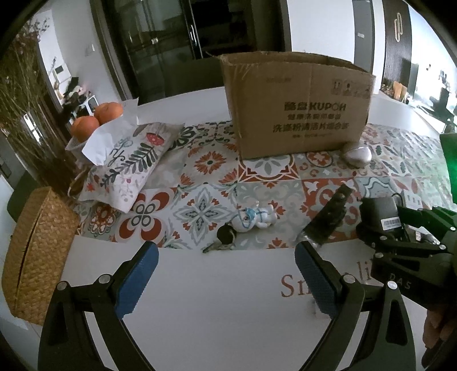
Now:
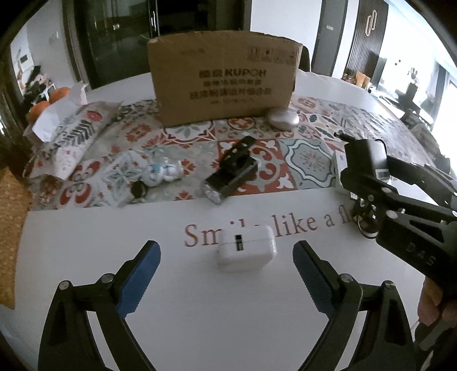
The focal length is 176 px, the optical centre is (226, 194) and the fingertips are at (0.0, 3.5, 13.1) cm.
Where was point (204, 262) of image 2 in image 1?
[299, 310]
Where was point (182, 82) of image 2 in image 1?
[267, 114]
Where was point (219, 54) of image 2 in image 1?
[305, 86]
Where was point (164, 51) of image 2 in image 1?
[248, 76]
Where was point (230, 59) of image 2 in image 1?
[315, 92]
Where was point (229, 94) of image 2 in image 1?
[311, 128]
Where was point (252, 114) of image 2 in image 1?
[327, 148]
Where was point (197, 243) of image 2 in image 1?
[293, 293]
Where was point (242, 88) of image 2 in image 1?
[323, 123]
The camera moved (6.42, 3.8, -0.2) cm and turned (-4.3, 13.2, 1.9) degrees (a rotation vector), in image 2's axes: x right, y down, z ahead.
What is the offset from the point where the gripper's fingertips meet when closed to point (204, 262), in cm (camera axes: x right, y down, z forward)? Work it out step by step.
In image 1: (299, 310)
Lens distortion: too large to triangulate
Estimated depth: about 16.0 cm
Right of the camera: about -2.1 cm
Down from the camera: about 6.6 cm
Offset = (right, down, depth) - fingertips = (-2.1, 6.6, 16.0) - (0.0, 3.5, 13.1) = (-2.1, 3.1, 2.9) cm
If I closed now, would that point be between the fingertips? no
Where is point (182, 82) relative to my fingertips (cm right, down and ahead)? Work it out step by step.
In image 1: (267, 114)
Lens distortion: too large to triangulate
Estimated depth: about 21.6 cm
Right of the camera: about -6.4 cm
Down from the camera: about -16.4 cm
Offset = (right, down, depth) - fingertips = (-6.4, -16.4, 21.6) - (0.0, 3.5, 13.1) = (-6.4, -19.9, 8.5) cm
If I closed now, would that point be between the fingertips? no
